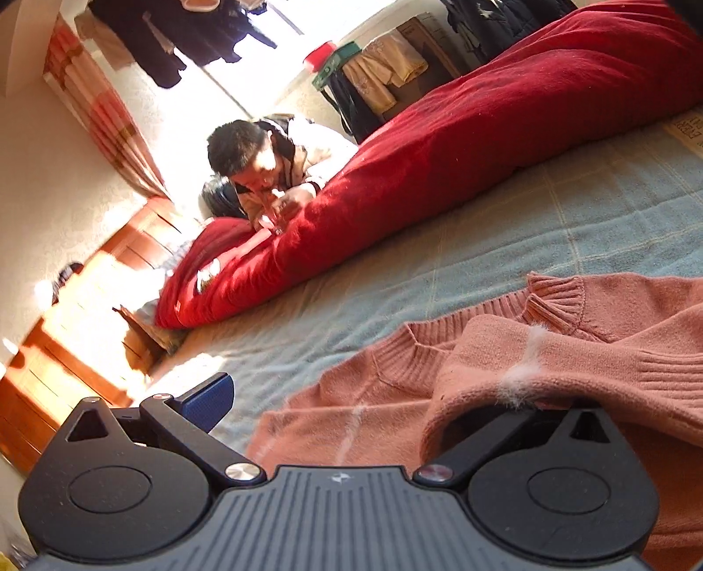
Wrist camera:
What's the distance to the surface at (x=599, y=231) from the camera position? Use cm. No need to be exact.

22cm

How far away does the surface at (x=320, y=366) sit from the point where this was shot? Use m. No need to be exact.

0.43m

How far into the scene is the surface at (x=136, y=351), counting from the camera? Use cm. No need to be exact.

121cm

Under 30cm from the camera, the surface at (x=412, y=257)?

No

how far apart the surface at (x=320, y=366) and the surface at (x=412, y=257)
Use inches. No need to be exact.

8in

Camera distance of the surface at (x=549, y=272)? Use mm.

239mm

